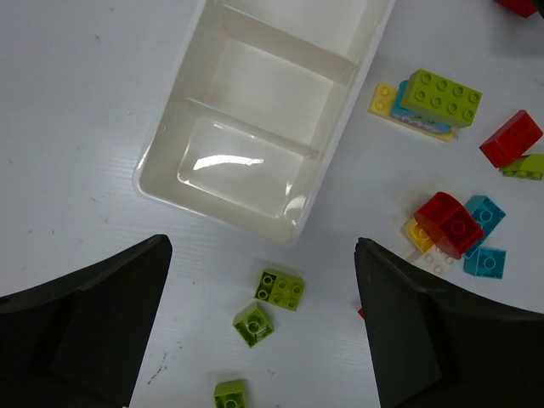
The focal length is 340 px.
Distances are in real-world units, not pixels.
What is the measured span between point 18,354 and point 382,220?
35.2 centimetres

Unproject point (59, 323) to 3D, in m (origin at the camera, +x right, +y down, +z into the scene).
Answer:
(-0.048, 0.026, 0.075)

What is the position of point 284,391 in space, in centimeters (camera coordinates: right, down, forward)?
(1.4, 20.8, 37.4)

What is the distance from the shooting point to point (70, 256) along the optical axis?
0.354m

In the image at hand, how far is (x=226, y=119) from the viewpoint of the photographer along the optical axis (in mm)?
336

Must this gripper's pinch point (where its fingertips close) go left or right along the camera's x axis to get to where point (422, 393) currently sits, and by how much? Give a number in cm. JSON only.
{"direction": "right", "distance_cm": 4.3}

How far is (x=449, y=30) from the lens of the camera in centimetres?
36.4

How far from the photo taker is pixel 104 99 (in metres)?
0.348

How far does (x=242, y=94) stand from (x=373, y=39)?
0.142 meters

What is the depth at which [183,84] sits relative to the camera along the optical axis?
28.1cm

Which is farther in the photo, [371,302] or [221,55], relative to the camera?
[221,55]

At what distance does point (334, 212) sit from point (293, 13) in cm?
21.7

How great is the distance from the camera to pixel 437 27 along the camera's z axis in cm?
36.3

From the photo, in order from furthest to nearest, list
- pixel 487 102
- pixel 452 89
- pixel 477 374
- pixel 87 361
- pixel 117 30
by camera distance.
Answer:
1. pixel 487 102
2. pixel 117 30
3. pixel 452 89
4. pixel 87 361
5. pixel 477 374

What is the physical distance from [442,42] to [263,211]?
0.271 m

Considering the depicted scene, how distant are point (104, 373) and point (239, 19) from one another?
11.78 inches

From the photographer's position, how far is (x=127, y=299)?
0.108 metres

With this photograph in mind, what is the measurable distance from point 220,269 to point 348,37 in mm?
285

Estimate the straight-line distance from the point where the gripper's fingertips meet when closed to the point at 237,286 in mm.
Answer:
229

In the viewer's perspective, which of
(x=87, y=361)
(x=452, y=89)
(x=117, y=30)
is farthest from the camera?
(x=117, y=30)

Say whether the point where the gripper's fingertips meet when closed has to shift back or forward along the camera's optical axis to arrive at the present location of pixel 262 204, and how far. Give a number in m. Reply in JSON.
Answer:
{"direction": "forward", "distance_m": 0.212}

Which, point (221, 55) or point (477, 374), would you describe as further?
point (221, 55)

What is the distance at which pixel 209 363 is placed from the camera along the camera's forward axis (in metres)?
0.368

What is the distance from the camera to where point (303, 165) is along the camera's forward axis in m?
0.355

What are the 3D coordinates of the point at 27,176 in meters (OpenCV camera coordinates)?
(-0.257, -0.032, 0.347)

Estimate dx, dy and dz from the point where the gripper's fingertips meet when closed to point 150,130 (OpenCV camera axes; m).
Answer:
(-0.090, -0.077, 0.114)

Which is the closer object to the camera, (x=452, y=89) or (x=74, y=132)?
(x=452, y=89)
